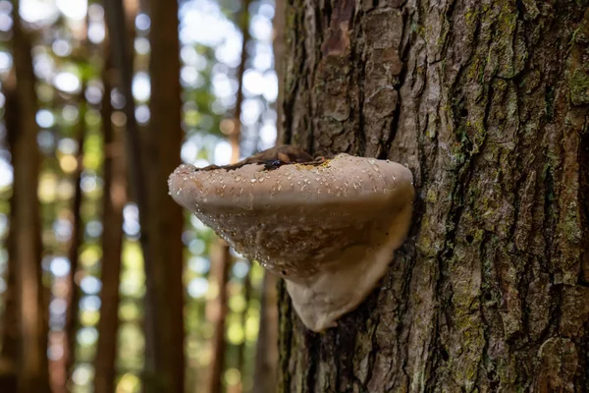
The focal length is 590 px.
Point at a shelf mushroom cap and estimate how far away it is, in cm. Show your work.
Location: (308, 224)
Edge pixels: (171, 191), (399, 246)
Size in the image = √((399 − 171)² + (246 − 191)²) = 235 px
Actual size ≈ 13.5 cm
Distance = focal length × actual size / size in the image = 590 × 13.5 / 235 = 33.9 cm
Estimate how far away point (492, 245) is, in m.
0.338
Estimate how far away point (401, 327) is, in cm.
35.1
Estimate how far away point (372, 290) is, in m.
0.355
